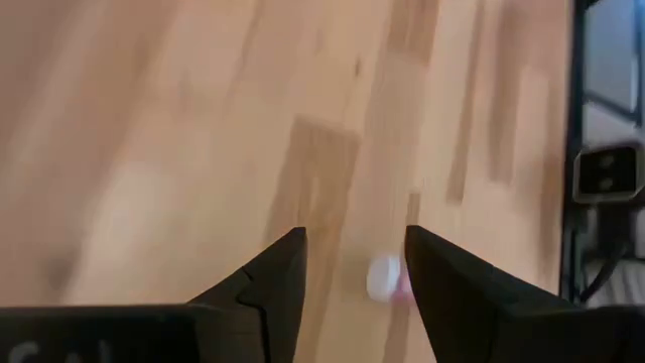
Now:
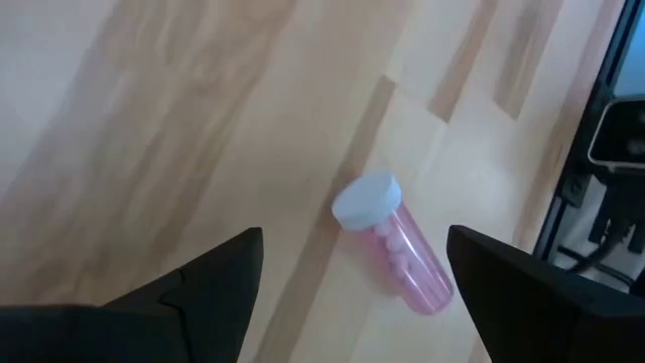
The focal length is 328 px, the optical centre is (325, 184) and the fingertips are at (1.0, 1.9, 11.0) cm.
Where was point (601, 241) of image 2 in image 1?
[602, 264]
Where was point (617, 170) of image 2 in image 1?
[599, 203]
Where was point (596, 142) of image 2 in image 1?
[578, 185]
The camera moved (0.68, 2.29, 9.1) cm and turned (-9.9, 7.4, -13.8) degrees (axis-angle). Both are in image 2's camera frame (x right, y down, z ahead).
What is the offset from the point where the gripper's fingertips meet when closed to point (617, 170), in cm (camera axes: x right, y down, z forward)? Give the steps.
Match in image 1: (599, 203)
Lens distortion: small
Without the rotation = (599, 203) rotated by (9.9, -7.4, 13.8) degrees = (527, 201)
Parallax in x = 527 - 617 = -90 px
Pixels from centre = 527 - 325 = 202 px
Depth = (focal length * move right - pixels from centre * move ahead) / parallax = (328 * 0.68 - 202 * 9.1) / (-90) = (223.04 - 1838.2) / (-90) = -1615.16 / (-90) = 17.9 cm
Right of the camera ~ 16.1 cm
Down from the camera ~ -0.8 cm
Offset = (right, down, depth) - fingertips = (16.1, -0.8, 17.9) - (1.0, 1.9, 11.0) = (15.1, -2.7, 6.9) cm
Between the fingers? no
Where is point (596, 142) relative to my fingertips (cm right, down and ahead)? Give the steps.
Match in image 1: (578, 185)
Lens distortion: small
Without the rotation = (578, 185) rotated by (9.9, -7.4, 13.8) degrees = (516, 182)
Parallax in x = 516 - 596 = -80 px
Pixels from centre = 516 - 325 = 191 px
Depth = (focal length * move right - pixels from centre * move ahead) / parallax = (328 * 0.68 - 191 * 9.1) / (-80) = (223.04 - 1738.1) / (-80) = -1515.06 / (-80) = 18.9 cm
Right of the camera ~ 15.8 cm
Down from the camera ~ -2.5 cm
Offset = (right, down, depth) - fingertips = (15.8, -2.5, 18.9) - (1.0, 1.9, 11.0) = (14.8, -4.4, 7.9) cm
Between the fingers? no
